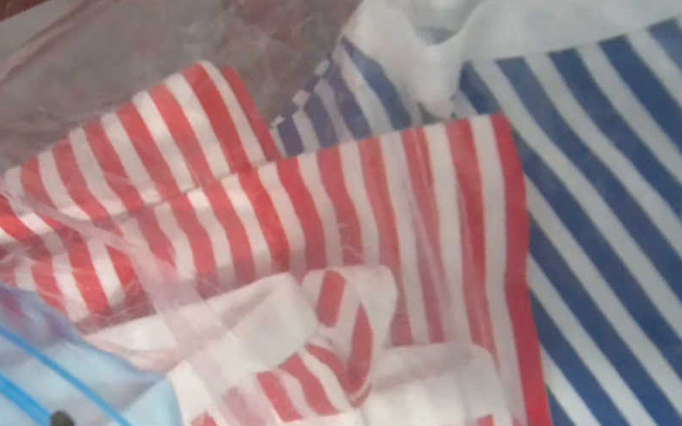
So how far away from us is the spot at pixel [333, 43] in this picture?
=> About 7.0 inches from the camera.
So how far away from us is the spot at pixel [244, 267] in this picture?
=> About 6.2 inches from the camera.
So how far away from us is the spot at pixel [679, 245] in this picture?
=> About 6.3 inches from the camera.
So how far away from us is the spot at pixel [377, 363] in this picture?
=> About 6.1 inches from the camera.
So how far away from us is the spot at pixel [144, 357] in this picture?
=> About 5.9 inches from the camera.
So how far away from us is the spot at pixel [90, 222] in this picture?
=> About 6.2 inches from the camera.
